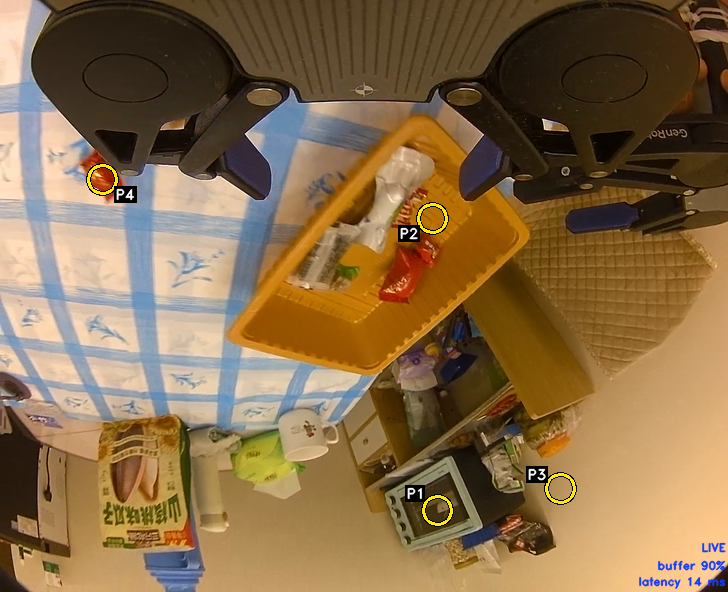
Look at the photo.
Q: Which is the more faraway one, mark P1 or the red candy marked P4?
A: Mark P1 is the more distant one.
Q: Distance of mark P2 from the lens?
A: 37.2 cm or so.
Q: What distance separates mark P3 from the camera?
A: Looks like 87.5 cm.
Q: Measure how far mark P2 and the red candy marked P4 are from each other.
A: Around 33.2 cm.
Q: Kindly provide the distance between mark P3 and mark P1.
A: I'd say 45.3 cm.
